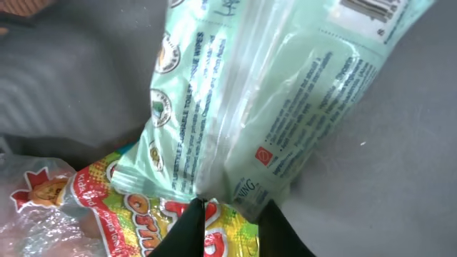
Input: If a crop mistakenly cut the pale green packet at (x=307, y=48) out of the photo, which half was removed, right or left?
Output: right
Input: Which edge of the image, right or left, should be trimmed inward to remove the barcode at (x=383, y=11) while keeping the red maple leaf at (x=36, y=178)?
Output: right
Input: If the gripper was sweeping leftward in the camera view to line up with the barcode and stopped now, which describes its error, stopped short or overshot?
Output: overshot
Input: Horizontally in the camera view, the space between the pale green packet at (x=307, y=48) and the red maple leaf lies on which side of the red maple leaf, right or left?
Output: right
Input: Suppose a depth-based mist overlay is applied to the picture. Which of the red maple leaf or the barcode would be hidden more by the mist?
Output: the red maple leaf
